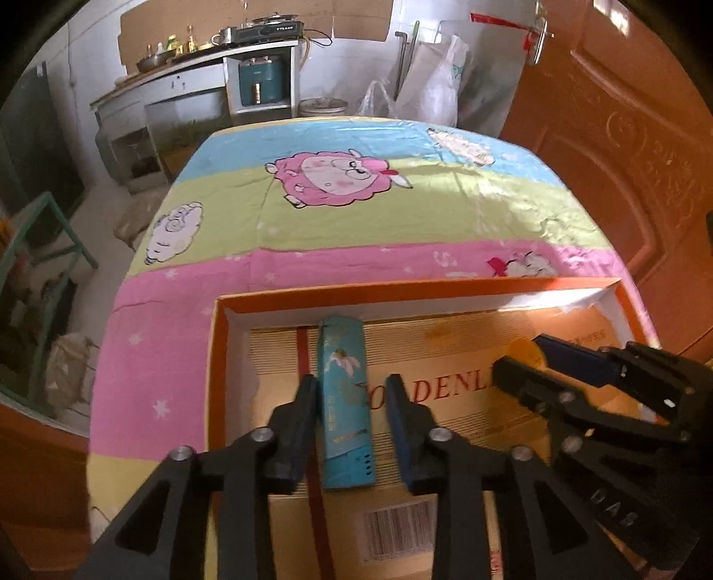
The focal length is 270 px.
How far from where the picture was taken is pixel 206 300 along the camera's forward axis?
0.151 meters

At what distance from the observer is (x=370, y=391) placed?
0.129 meters

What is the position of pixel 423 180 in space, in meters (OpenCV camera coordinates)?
(0.066, -0.125, 0.235)

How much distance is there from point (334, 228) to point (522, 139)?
0.821m

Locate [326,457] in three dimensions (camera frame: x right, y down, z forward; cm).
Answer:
(-1.1, 5.9, 9.9)

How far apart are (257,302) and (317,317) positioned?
3.2cm

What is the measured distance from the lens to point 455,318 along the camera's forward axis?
0.503 ft

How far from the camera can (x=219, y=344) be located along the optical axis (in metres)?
0.110

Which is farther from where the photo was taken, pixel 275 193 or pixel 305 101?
pixel 305 101

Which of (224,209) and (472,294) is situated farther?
(224,209)

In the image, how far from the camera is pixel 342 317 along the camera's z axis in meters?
0.139

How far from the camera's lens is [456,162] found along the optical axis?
0.877 ft

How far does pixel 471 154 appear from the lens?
28.9 cm

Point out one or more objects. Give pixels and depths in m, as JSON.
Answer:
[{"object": "teal box", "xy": [346, 406], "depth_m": 0.113}, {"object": "orange tray", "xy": [214, 357], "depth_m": 0.104}]

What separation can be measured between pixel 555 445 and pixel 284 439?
0.095 meters

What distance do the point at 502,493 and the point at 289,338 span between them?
0.119 metres

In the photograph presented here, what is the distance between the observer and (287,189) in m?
0.215

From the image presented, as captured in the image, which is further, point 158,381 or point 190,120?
point 190,120
